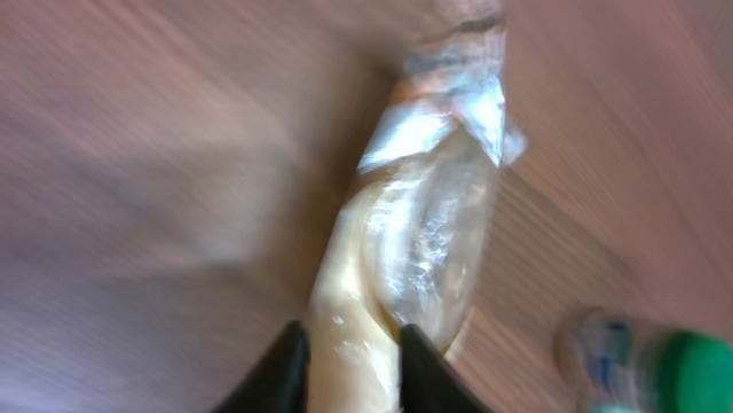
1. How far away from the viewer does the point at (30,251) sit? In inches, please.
6.4 in.
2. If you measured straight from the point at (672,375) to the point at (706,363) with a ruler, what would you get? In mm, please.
20 mm.
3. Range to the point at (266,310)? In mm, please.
199 mm.
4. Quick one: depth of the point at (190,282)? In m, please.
0.186 m.
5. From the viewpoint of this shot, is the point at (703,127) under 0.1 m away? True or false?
False.
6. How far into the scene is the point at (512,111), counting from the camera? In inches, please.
10.4 in.
